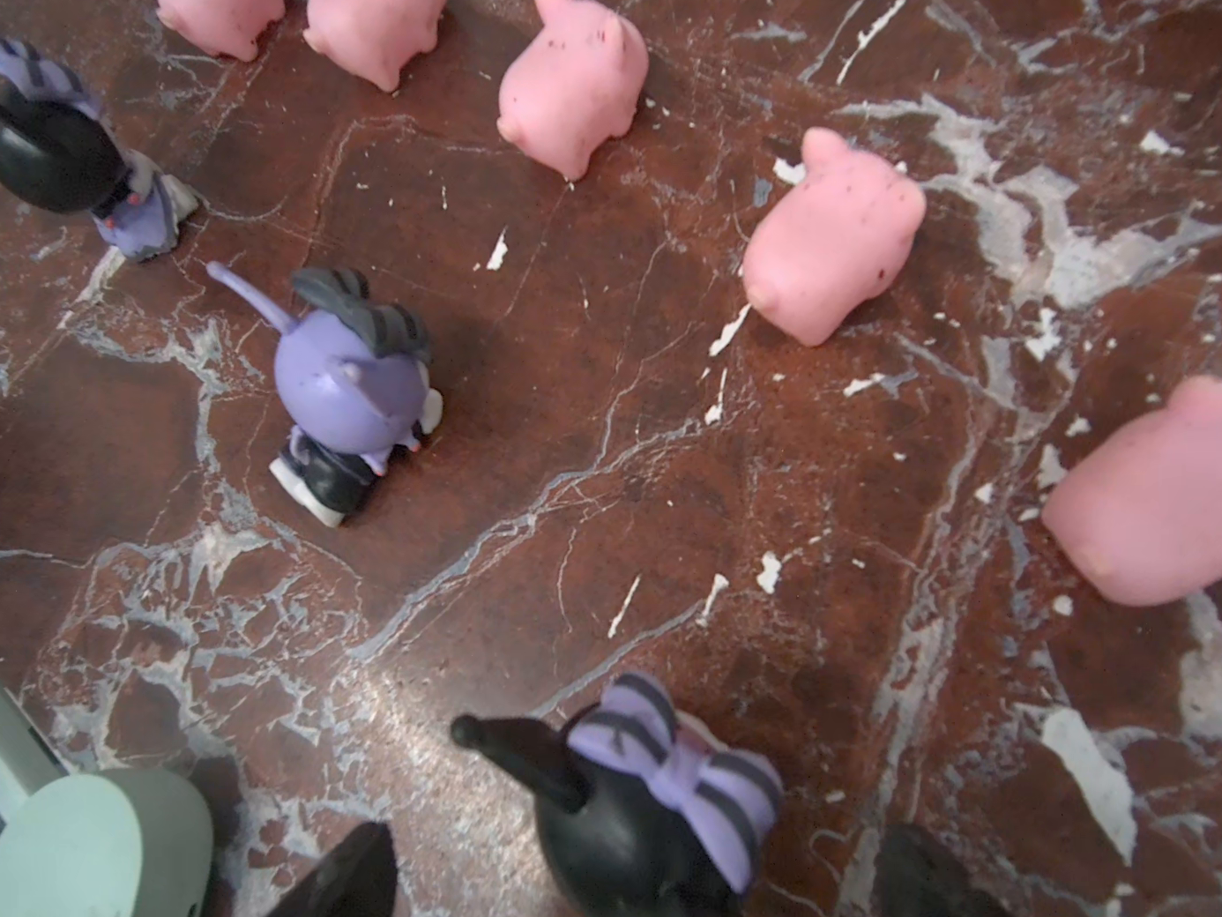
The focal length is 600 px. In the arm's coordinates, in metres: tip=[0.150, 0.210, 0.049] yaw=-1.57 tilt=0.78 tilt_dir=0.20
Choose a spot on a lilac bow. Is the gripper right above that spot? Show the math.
Lilac bow: at (732, 811)
Going straight down, the gripper lands at: (635, 851)
Gap right in the picture ≈ 0.016 m
Gap up in the picture ≈ 0.008 m
Picture right, in the arm's axes = (cos(yaw), sin(yaw)) = (cos(-1.57), sin(-1.57)) = (0.001, -1.000)
Picture up, in the arm's axes = (-sin(yaw), cos(yaw)) = (1.000, 0.001)
Move = gap right · picture right + gap up · picture up = 0.016 · (0.001, -1.000) + 0.008 · (1.000, 0.001) = (0.008, -0.016) m
Target = tip + move = (0.150, 0.210) + (0.008, -0.016) = (0.158, 0.194) m
Distance to move = √(0.008² + (-0.016)²) = 0.018 m
Lined up (within 0.02 m)? 0.018 < 0.02, so yes
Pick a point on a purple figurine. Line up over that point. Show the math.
Purple figurine: at (350, 382)
Going straight down, the gripper lands at: (635, 851)
Gap right in the picture ≈ -0.060 m
Gap up in the picture ≈ 0.081 m
Picture right, in the arm's axes = (cos(yaw), sin(yaw)) = (cos(-1.57), sin(-1.57)) = (0.001, -1.000)
Picture up, in the arm's axes = (-sin(yaw), cos(yaw)) = (1.000, 0.001)
Move = gap right · picture right + gap up · picture up = -0.060 · (0.001, -1.000) + 0.081 · (1.000, 0.001) = (0.081, 0.060) m
Target = tip + move = (0.150, 0.210) + (0.081, 0.060) = (0.231, 0.270) m
Distance to move = √(0.081² + 0.060²) = 0.101 m
Already lined up (within 0.02 m)? 0.101 ≥ 0.02, so no
